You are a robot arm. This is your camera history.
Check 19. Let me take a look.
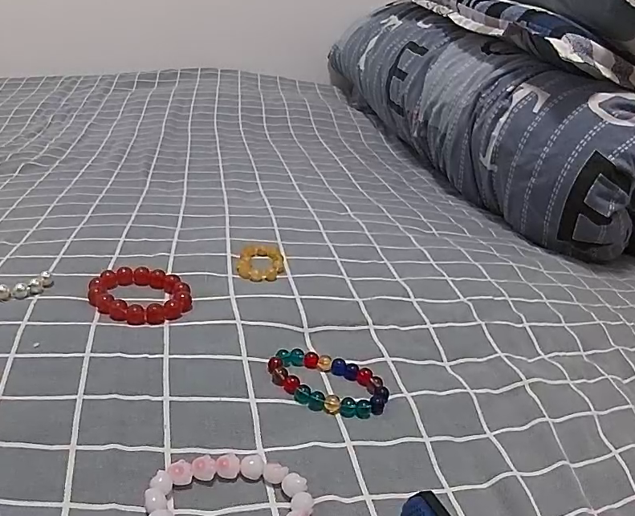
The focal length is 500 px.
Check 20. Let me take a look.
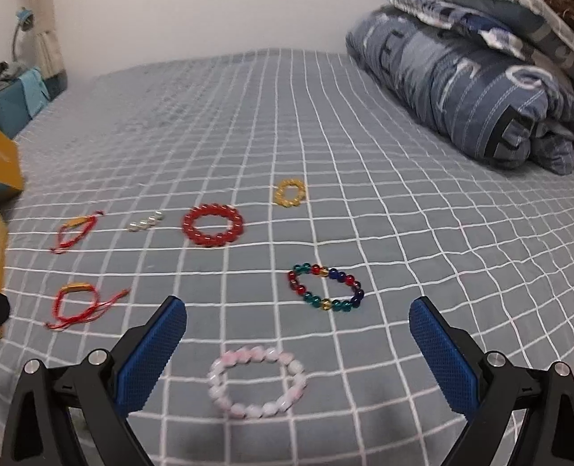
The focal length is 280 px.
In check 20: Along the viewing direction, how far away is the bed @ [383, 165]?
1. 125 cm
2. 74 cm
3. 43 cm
3.
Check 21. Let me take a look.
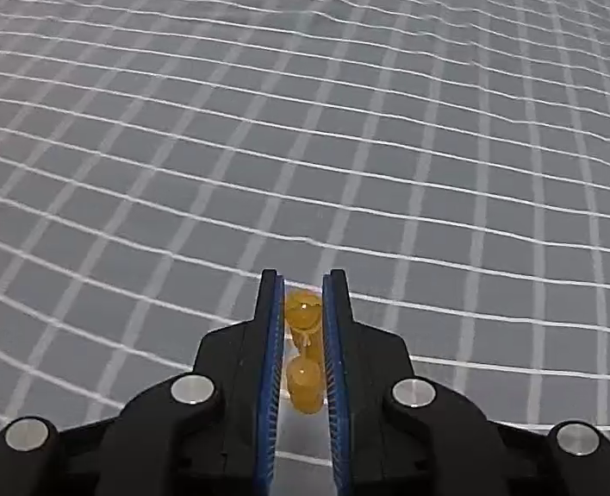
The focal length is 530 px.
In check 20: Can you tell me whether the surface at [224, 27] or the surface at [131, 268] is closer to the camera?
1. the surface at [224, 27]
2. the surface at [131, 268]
2.
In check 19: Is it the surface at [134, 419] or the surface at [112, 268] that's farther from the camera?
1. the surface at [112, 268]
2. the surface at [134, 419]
1.
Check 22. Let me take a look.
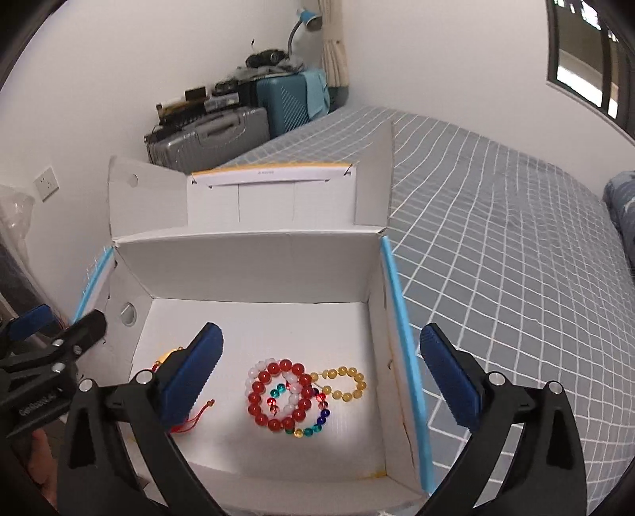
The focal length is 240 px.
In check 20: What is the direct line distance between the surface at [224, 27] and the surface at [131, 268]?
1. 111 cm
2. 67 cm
1.
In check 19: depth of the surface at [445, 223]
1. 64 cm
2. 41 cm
1.
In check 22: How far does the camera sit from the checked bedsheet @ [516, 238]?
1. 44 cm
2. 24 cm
1.
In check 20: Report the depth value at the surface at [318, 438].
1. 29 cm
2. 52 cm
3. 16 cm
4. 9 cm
3.
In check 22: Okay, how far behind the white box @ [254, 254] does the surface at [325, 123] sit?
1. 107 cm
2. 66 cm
2.
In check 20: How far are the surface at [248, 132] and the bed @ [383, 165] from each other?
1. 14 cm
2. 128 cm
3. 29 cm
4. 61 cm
3.
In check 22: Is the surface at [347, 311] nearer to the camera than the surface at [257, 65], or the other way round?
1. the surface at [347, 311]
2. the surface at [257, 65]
1.
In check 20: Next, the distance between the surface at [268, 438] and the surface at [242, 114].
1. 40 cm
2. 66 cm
2.
